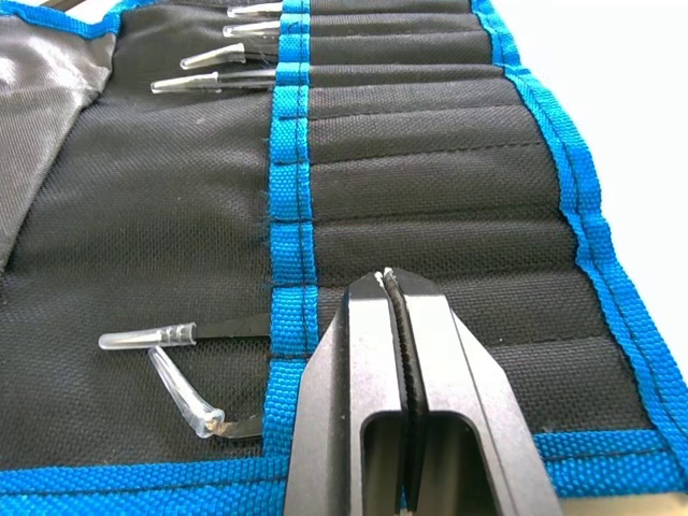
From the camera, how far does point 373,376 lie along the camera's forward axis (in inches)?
2.47

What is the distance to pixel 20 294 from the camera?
0.112 m

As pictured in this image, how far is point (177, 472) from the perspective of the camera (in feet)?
0.262

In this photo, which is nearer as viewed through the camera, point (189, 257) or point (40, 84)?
point (189, 257)

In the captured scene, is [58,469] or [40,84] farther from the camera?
[40,84]

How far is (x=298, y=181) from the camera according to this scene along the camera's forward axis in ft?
0.372

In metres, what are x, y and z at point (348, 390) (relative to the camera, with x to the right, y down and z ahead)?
(0.001, 0.020, 0.061)

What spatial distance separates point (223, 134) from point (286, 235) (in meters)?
0.056

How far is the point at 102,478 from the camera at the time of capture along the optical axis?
0.262ft

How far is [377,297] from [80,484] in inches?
2.65

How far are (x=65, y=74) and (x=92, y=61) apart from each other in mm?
17

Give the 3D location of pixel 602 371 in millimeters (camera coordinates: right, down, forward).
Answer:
(56, 25, 89)

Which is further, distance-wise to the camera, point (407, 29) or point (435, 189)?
point (407, 29)

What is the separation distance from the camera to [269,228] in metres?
0.110

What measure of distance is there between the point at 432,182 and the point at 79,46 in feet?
0.515

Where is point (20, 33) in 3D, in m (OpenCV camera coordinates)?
(-0.127, -0.087, 0.164)

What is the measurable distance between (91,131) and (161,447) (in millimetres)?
118

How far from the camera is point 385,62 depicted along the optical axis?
16.7cm

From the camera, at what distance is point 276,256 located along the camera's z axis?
105 mm

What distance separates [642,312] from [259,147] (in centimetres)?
10.9

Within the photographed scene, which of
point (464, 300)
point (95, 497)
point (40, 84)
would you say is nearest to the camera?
point (95, 497)

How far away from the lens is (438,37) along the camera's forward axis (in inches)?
6.67

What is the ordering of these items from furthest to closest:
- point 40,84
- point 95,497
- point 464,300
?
point 40,84 > point 464,300 > point 95,497
